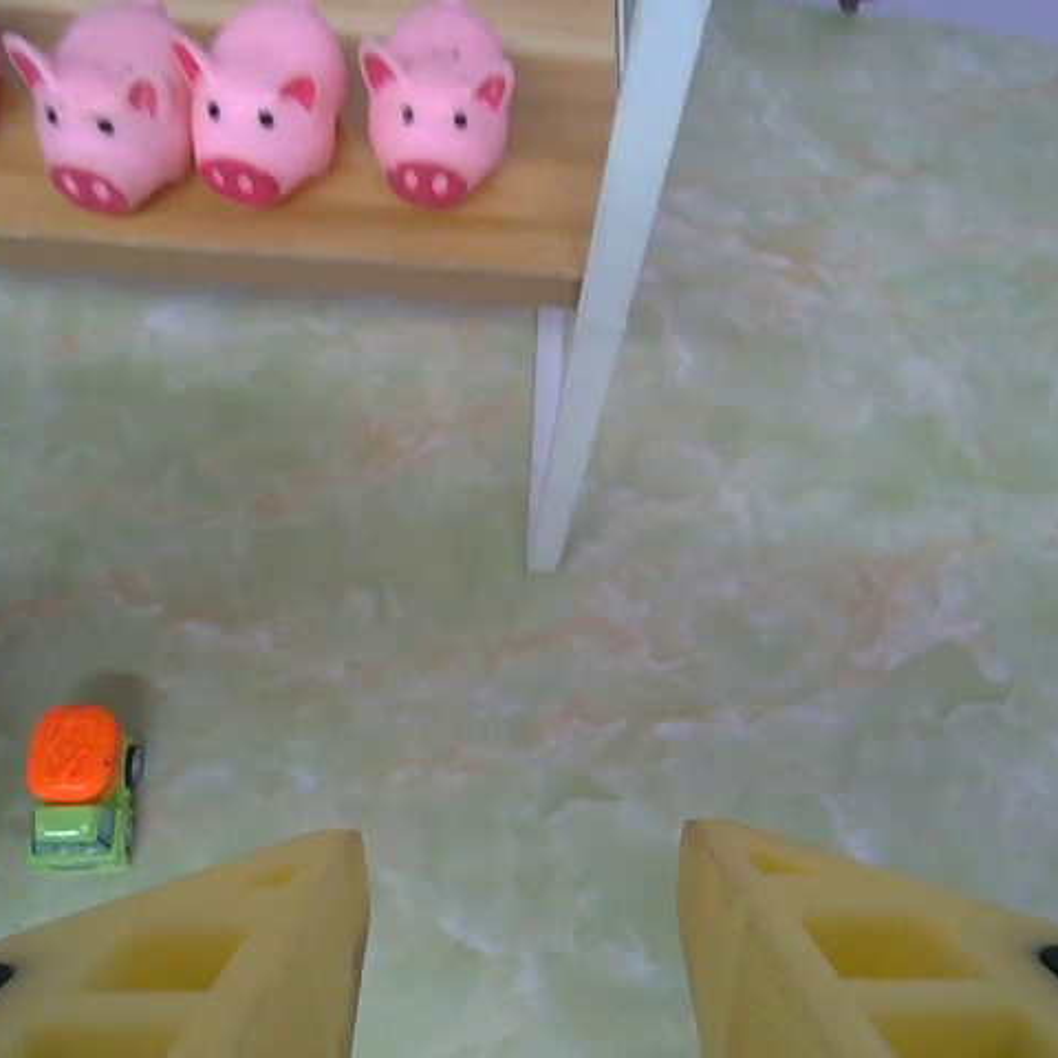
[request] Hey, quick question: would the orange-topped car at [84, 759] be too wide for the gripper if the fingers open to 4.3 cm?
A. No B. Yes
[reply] A.
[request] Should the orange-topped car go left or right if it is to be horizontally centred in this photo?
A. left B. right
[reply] B.
